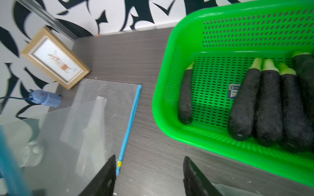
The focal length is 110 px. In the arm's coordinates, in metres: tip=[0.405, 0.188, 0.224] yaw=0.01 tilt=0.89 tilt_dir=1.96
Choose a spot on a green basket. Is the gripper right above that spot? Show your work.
Green basket: at (171, 71)
Where the gripper would land: (186, 148)
Offset right in the picture ~ -0.006 m
Offset up in the picture ~ 0.156 m
Picture right, in the arm's axes = (cos(yaw), sin(yaw)) = (cos(0.01), sin(0.01)) = (1.000, 0.010)
Picture up, in the arm's axes = (-sin(yaw), cos(yaw)) = (-0.010, 1.000)
Move = offset right * picture right + offset up * picture up = -0.006 * (1.000, 0.010) + 0.156 * (-0.010, 1.000) = (-0.008, 0.156) m
Target = tip + move = (0.405, 0.188) + (-0.008, 0.156) = (0.397, 0.344) m
Distance to move = sqrt((-0.008)**2 + 0.156**2) = 0.156 m
Lined up (within 0.02 m)? 0.156 >= 0.02, so no
